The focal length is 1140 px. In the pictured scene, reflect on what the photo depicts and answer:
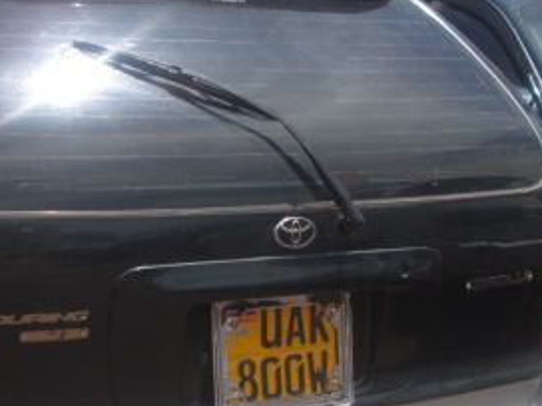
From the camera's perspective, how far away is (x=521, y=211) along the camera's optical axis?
2818mm

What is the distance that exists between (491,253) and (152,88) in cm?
90

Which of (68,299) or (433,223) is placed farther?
(433,223)

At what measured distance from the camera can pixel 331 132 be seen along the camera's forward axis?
8.69 feet

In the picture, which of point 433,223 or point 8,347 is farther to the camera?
point 433,223

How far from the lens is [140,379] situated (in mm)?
2344

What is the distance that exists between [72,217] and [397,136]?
0.88 m

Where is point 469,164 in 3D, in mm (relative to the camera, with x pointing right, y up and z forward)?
(479, 93, 2804)

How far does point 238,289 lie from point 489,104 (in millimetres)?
995

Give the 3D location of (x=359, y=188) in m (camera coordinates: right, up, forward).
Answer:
(0.20, 0.03, 2.58)

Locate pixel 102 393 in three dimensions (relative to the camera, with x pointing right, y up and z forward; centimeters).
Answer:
(-35, -39, 231)

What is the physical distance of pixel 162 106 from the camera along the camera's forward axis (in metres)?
2.50

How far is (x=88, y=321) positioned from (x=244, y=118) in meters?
0.61

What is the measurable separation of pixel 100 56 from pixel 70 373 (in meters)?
0.72

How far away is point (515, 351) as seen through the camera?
9.38ft

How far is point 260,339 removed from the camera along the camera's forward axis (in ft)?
8.03

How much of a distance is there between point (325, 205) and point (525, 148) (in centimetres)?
71

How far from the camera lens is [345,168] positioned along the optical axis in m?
2.59

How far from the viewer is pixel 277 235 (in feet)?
8.03

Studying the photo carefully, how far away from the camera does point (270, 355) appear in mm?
2463
